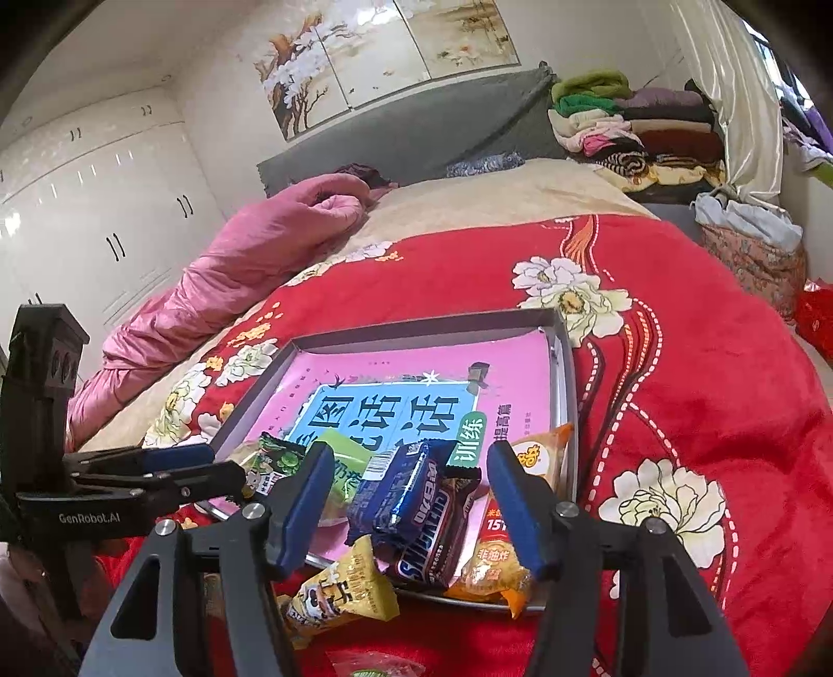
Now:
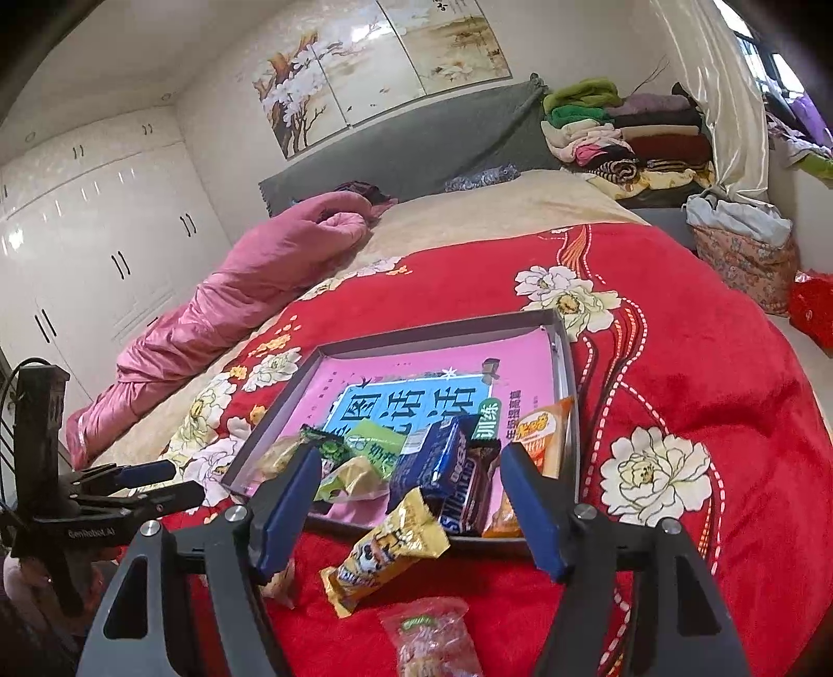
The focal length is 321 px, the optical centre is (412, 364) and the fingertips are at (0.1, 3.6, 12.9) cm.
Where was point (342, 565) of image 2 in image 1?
[291, 601]
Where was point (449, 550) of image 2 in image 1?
[400, 614]
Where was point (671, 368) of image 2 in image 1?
[686, 388]
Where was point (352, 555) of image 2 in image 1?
[299, 595]
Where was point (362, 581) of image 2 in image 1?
[310, 624]
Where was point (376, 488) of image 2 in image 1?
[336, 513]
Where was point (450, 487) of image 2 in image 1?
[413, 529]
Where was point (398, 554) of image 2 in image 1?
[343, 610]
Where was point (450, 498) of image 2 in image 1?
[414, 542]
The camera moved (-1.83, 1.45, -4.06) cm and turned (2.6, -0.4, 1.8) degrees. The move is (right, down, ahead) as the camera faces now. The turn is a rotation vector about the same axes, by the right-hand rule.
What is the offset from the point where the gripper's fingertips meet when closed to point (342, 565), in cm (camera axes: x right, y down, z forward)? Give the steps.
In image 1: (291, 601)
Lens distortion: too large to triangulate
Depth ≈ 16.4 cm
Right of the camera ≈ -4.3 cm
Down from the camera ≈ 12.3 cm
Offset = (right, down, depth) - fingertips = (-4.3, 12.3, 16.4) - (0.1, 3.6, 12.9) = (-4.4, 8.7, 3.5) cm
Between the fingers? no
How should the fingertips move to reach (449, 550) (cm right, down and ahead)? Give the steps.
In image 1: (400, 614)
Lens distortion: too large to triangulate
Depth ≈ 16.5 cm
Right of the camera ≈ 2.1 cm
Down from the camera ≈ 10.9 cm
Offset = (right, down, depth) - fingertips = (2.1, 10.9, 16.5) - (0.1, 3.6, 12.9) = (2.0, 7.3, 3.6) cm
Between the fingers? no
